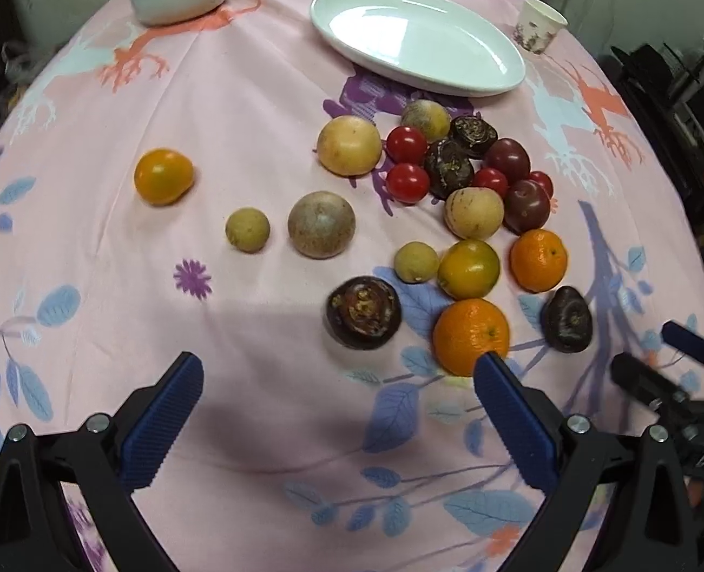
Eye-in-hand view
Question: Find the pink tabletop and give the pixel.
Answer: column 251, row 402

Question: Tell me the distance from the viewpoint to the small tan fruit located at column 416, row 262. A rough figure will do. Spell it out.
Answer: Twenty centimetres

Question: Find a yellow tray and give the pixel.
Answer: Not in view

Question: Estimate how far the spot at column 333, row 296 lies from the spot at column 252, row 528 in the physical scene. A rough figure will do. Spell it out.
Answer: Fifteen centimetres

